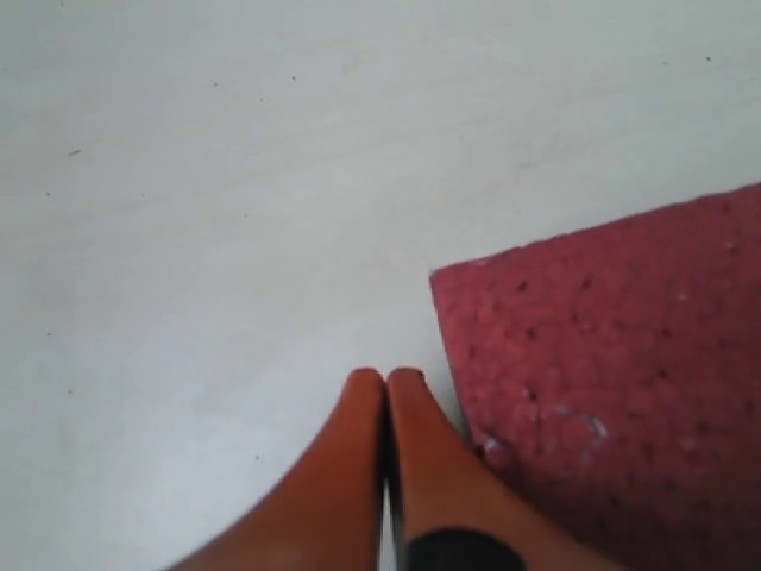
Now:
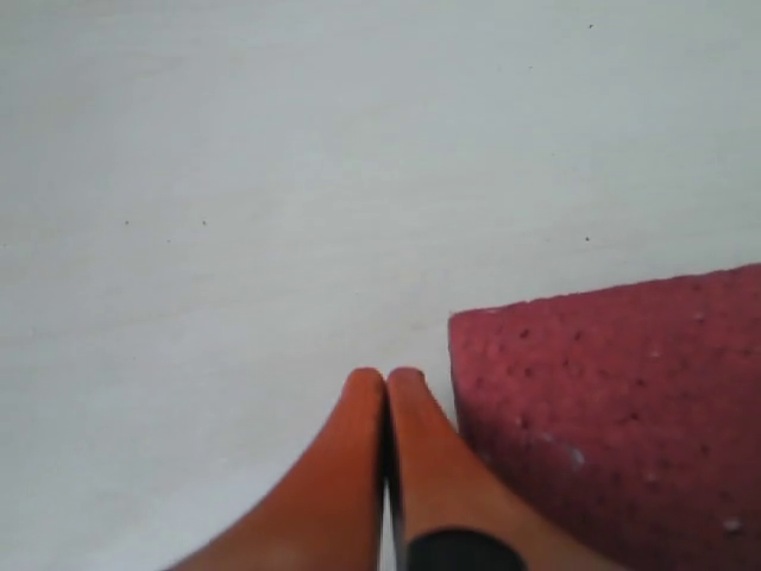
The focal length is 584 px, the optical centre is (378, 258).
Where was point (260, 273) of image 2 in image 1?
[356, 126]
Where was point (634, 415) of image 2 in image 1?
moved
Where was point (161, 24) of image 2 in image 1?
out of view
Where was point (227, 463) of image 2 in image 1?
[348, 305]
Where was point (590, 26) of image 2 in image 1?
out of view
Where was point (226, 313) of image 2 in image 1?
[327, 168]
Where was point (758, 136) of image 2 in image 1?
out of view
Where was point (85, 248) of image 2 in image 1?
[176, 115]
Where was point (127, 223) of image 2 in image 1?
[214, 87]
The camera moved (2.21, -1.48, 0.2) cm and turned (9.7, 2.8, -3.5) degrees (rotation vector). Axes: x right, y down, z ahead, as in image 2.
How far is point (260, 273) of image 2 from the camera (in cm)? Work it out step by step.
Match in image 1: (356, 126)
Lens distortion: small
Without the rotation = (356, 126) rotated by (-9.7, -2.8, 3.5) degrees = (333, 225)
Parallax in x = 333 − 260 = 73 px
Pixels from centre = 333 − 378 = -45 px
Depth = (focal length × move right − pixels from centre × move ahead) / parallax = (584 × 2.21 − (-45) × 0.2) / 73 = (1290.64 − (-9)) / 73 = 1299.64 / 73 = 17.8 cm
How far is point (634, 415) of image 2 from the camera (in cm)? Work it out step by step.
Match in image 1: it moved, so can't triangulate
Estimated depth ≈ 9.8 cm
